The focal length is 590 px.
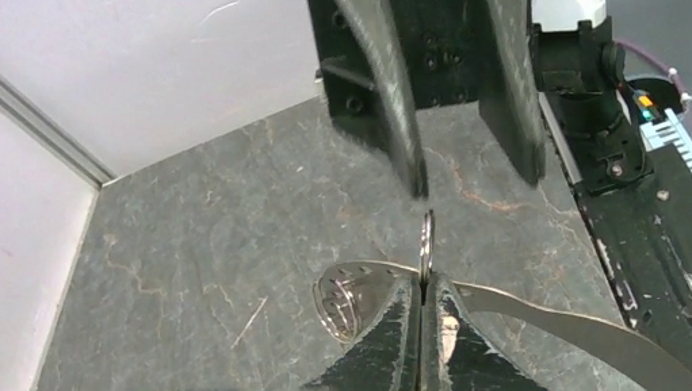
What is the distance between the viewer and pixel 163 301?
782 millimetres

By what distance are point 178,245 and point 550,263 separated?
1.694ft

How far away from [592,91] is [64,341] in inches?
28.64

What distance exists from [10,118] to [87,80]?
0.427 feet

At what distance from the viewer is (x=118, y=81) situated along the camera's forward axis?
0.95m

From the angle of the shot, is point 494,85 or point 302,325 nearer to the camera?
point 494,85

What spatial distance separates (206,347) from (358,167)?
285 millimetres

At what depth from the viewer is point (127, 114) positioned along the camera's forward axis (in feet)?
3.26

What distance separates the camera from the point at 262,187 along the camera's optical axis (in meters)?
0.84

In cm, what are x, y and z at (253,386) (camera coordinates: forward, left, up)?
(62.8, 9.5, -20.1)

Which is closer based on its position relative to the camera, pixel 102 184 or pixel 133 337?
pixel 133 337

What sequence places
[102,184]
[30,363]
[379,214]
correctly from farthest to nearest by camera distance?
1. [102,184]
2. [30,363]
3. [379,214]

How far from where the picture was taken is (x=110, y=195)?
1005mm

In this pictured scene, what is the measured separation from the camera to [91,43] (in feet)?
2.96

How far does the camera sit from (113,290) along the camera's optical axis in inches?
33.17

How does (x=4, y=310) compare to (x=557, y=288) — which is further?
(x=4, y=310)

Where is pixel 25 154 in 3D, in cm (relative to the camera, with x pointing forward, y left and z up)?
(95.9, 47.8, 6.0)

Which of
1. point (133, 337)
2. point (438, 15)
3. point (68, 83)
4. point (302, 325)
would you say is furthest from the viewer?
point (68, 83)

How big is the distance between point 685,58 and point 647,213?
0.737 feet

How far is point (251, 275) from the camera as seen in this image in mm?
737

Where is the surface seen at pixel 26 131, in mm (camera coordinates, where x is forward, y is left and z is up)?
(979, 485, 96)

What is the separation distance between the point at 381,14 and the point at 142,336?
2.229 ft

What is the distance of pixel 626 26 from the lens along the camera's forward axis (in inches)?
27.91
